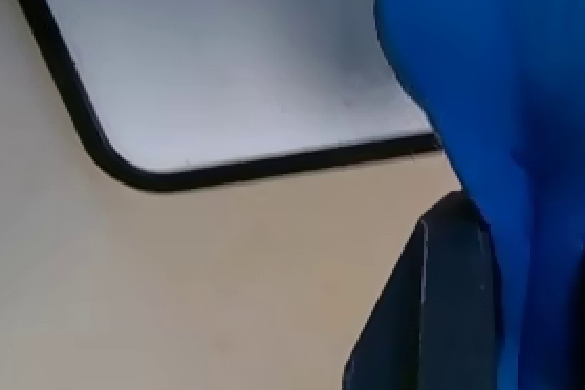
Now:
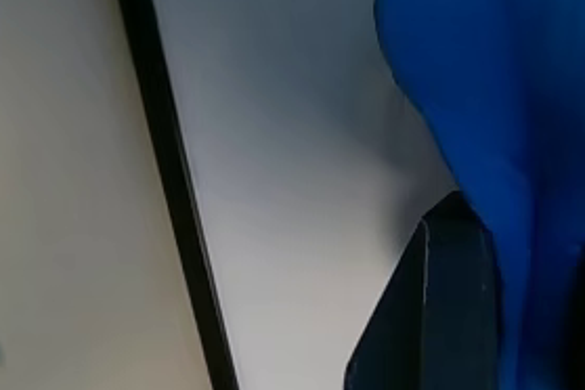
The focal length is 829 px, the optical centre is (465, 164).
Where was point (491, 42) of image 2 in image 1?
moved
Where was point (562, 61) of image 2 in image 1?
moved
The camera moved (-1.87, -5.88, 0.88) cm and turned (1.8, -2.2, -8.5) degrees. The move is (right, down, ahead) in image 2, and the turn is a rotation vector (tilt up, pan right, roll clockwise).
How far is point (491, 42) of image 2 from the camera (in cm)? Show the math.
Same point in image 1: it moved, so can't triangulate
Estimated depth ~ 10.1 cm
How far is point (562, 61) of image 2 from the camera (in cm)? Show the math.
Same point in image 1: it moved, so can't triangulate
Estimated depth ~ 10.2 cm
